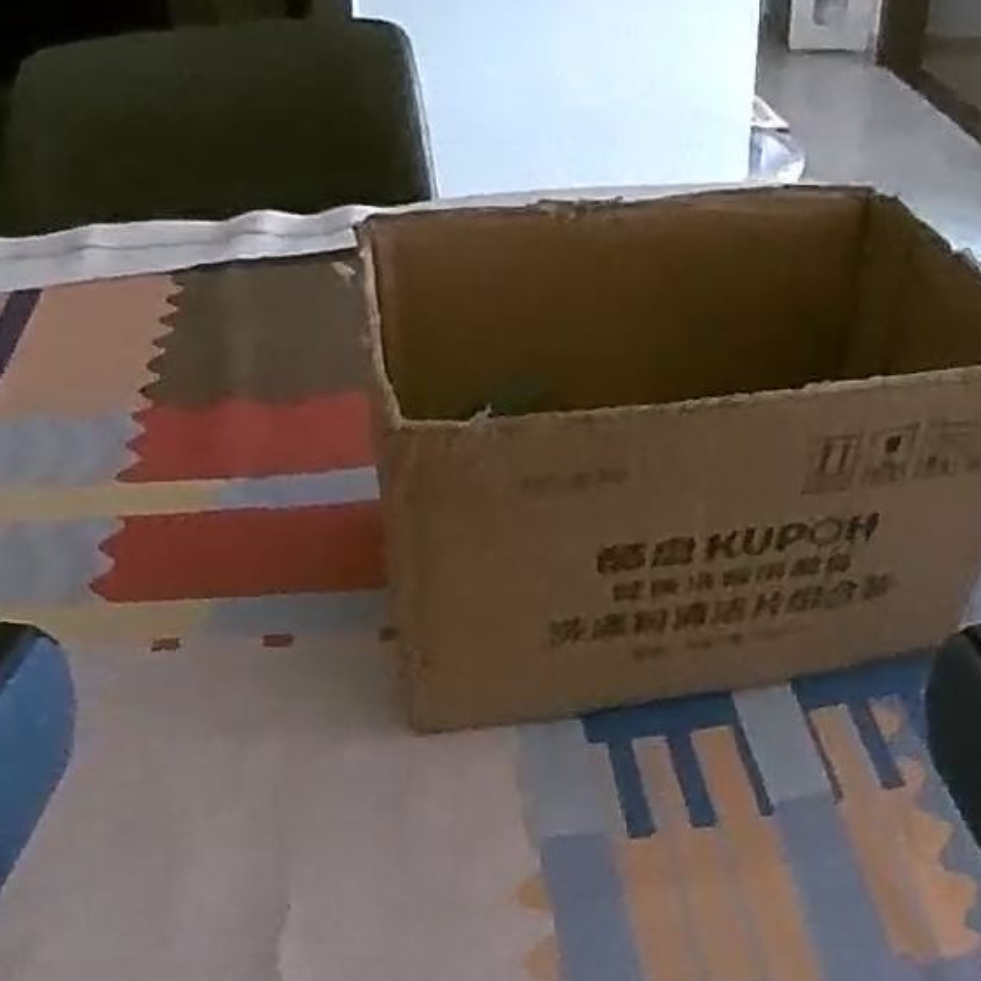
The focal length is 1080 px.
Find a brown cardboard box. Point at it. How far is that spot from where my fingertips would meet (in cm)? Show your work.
Where the fingertips would meet: pixel (496, 611), depth ≈ 13.1 cm
Brown cardboard box: pixel (700, 440), depth ≈ 32.9 cm
Ahead = object depth − fingertip depth = 32.9 − 13.1 = 19.8 cm
Right of the fingertips ≈ 6.3 cm
Down from the fingertips ≈ -0.1 cm
Distance = √(ahead² + right² + down²) = √(19.8² + 6.3² + (-0.1)²) = 20.8 cm
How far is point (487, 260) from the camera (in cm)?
44.8
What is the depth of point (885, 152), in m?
2.88
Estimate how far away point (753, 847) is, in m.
0.35
